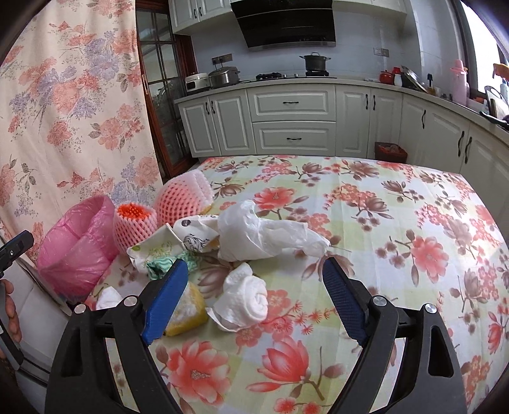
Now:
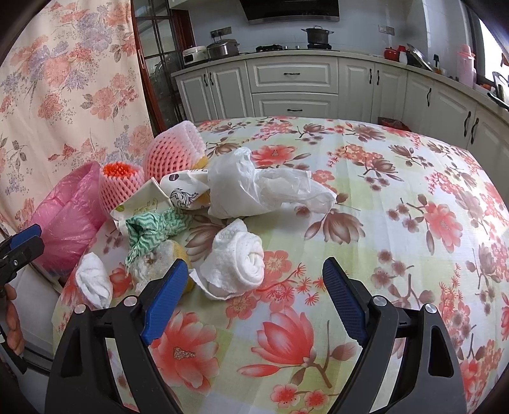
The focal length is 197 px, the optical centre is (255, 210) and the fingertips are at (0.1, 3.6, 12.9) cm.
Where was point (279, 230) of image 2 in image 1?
[280, 271]
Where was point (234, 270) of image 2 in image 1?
[243, 309]
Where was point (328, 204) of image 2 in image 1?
[322, 250]
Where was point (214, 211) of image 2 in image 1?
[223, 255]
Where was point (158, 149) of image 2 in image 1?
[170, 194]
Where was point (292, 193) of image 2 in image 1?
[291, 241]
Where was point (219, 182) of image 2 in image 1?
[228, 233]
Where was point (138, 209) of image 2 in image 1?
[153, 249]
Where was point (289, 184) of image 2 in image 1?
[288, 234]
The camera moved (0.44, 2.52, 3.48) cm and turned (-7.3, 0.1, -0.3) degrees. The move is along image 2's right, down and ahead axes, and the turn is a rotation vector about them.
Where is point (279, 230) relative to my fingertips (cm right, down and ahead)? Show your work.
Match in image 1: (280, 271)
Lens distortion: too large to triangulate
Estimated depth ≈ 21.2 cm
Right of the camera = (x - centre x) * depth / focal length = (279 - 255) * 21.2 / 197 = 2.6 cm
Down from the camera = (y - centre y) * depth / focal length = (230 - 210) * 21.2 / 197 = 2.2 cm
Offset = (right, down, depth) - fingertips = (2.6, 2.2, 21.2) - (0.1, 3.6, 12.9) = (2.5, -1.4, 8.3) cm
Between the fingers? no
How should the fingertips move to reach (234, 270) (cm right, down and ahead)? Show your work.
Match in image 1: (243, 309)
Lens distortion: too large to triangulate
Estimated depth ≈ 14.1 cm
Right of the camera = (x - centre x) * depth / focal length = (234 - 255) * 14.1 / 197 = -1.5 cm
Down from the camera = (y - centre y) * depth / focal length = (270 - 210) * 14.1 / 197 = 4.3 cm
Offset = (right, down, depth) - fingertips = (-1.5, 4.3, 14.1) - (0.1, 3.6, 12.9) = (-1.6, 0.7, 1.2) cm
Between the fingers? maybe
